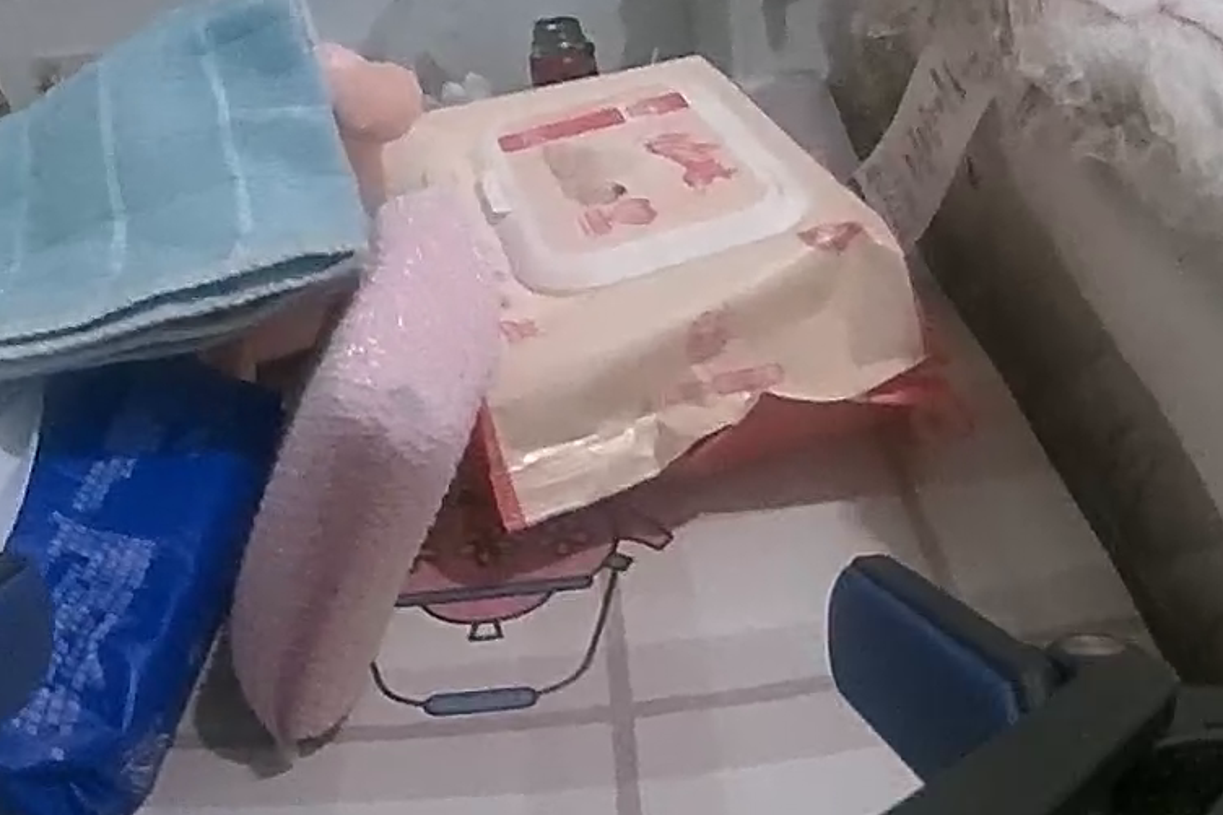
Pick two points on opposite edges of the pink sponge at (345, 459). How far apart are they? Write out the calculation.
True size ≈ 3.2 cm
Endpoints: (288, 435), (440, 500)
Size in pixels = √((440 − 288)² + (500 − 435)²) = 165 px
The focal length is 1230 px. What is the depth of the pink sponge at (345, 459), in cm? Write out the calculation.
Distance = focal length × true size ÷ size in pixels = 1230 × 3.2 ÷ 165 = 23.9 cm
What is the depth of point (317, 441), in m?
0.24
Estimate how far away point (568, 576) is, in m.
0.29
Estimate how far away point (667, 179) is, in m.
0.34
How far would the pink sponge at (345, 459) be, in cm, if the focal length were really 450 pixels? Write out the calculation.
Distance = focal length × true size ÷ size in pixels = 450 × 3.2 ÷ 165 = 8.7 cm
